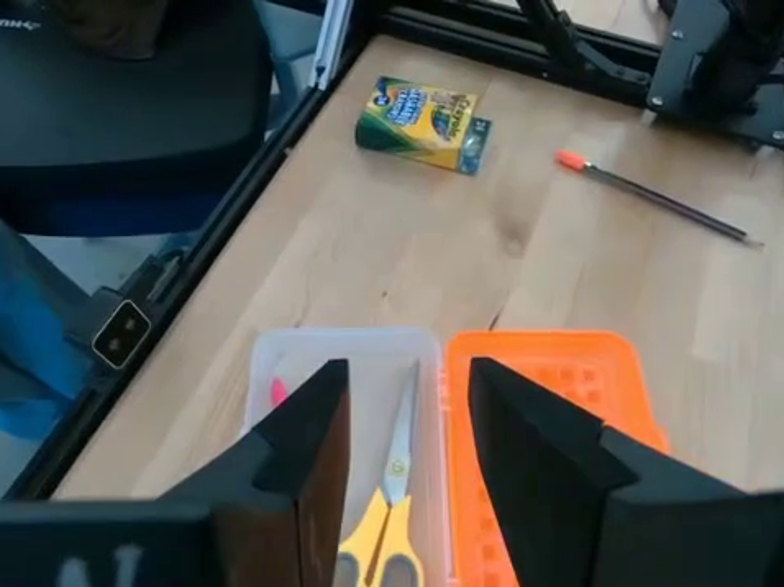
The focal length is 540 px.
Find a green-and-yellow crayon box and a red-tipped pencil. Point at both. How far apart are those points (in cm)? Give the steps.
Green-and-yellow crayon box: pixel (420, 125), depth ≈ 48.0 cm
Red-tipped pencil: pixel (569, 158), depth ≈ 49.3 cm
Gap in the image plane ≈ 14.2 cm
Depth gap = 49.3 - 48.0 = 1.3 cm
Total distance = √(gap in the image plane² + depth gap²) = √(14.2² + 1.3²) = 14.3 cm
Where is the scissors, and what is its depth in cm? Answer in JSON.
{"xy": [376, 555], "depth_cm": 33.7}
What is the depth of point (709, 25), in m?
0.53
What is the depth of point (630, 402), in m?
0.38
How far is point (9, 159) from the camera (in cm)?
75.8
